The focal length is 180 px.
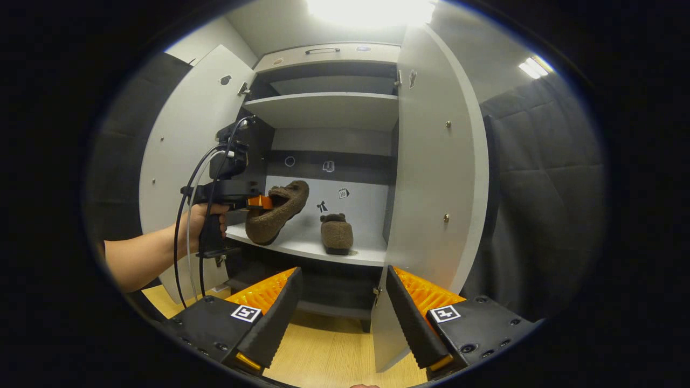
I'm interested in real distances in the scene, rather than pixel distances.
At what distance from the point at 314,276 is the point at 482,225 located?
0.589 meters

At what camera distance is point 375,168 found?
0.628m

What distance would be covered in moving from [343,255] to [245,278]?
0.367 m

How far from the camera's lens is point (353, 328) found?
39.0 centimetres

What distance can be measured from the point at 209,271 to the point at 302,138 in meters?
0.644

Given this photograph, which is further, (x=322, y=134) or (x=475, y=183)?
(x=322, y=134)

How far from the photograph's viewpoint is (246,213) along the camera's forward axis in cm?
54.9

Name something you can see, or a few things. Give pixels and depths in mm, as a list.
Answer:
- carried shoe [275, 213]: 354 mm
- grey shoe cabinet [323, 111]: 483 mm
- placed shoe [336, 234]: 383 mm

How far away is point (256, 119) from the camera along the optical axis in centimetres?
50.0

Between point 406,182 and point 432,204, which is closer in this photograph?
point 432,204

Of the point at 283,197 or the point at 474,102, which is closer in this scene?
the point at 474,102

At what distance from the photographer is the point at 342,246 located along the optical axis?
1.253ft

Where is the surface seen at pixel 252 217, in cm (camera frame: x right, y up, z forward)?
(-20.2, -4.8, 33.1)

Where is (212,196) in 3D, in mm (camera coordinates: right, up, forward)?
(-207, 3, 208)

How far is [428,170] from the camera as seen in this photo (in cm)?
17.9

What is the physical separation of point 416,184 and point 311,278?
1.680ft

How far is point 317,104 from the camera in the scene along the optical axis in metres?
0.438

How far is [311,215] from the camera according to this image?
2.169ft
